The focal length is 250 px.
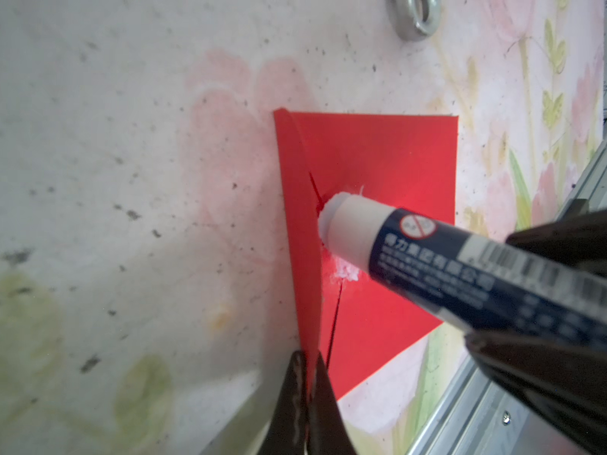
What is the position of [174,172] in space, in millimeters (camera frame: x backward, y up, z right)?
(-70, 14, -35)

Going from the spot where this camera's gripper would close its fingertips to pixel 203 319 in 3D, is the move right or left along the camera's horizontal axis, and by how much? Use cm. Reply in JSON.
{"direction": "left", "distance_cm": 3.1}

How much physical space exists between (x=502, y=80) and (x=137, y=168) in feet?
0.71

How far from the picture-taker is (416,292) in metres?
0.07

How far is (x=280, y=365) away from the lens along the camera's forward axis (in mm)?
95

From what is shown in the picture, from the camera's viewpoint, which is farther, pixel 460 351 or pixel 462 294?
pixel 460 351

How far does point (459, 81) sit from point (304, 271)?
134mm

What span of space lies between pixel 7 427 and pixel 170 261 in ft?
0.15

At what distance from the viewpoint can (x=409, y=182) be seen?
4.80 inches

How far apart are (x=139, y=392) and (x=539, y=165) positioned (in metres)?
0.30

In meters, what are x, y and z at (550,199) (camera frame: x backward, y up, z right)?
(-0.240, 0.025, 0.235)

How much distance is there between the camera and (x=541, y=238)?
0.06m

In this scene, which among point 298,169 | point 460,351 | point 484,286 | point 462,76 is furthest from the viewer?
point 460,351

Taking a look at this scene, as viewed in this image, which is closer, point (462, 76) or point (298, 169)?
point (298, 169)

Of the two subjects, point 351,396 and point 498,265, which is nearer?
point 498,265

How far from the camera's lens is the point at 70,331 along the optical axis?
0.203ft

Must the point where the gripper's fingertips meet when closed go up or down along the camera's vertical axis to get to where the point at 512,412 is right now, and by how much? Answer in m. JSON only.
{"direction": "down", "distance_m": 0.097}

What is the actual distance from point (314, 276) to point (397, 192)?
0.191 ft

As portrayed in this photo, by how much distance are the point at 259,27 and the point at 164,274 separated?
0.07 metres

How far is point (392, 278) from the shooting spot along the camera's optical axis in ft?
0.25

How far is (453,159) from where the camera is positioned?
0.14 metres

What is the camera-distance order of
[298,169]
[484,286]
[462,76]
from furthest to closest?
1. [462,76]
2. [298,169]
3. [484,286]

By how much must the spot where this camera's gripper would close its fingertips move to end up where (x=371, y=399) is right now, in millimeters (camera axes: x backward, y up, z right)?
(-29, -30, 32)

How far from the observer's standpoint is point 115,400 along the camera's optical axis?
6.8 cm

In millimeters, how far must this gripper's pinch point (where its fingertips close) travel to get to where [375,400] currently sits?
56

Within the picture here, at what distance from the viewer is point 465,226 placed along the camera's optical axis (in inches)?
6.23

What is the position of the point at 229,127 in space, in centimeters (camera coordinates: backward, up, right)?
(-7.6, 2.8, -2.2)
